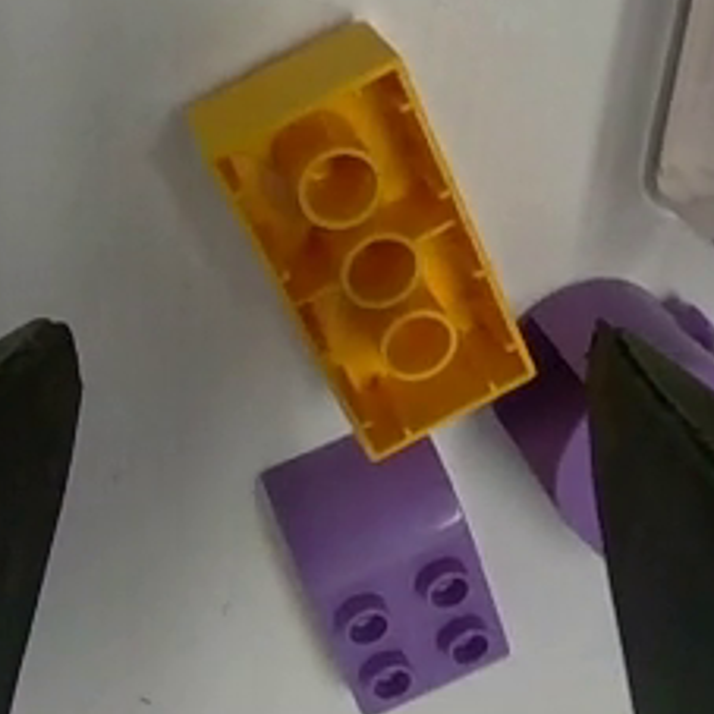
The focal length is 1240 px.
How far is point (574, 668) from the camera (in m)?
0.277
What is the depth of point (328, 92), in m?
0.176
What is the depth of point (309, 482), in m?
0.226
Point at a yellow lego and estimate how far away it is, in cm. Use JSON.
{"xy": [319, 146], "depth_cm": 18.0}
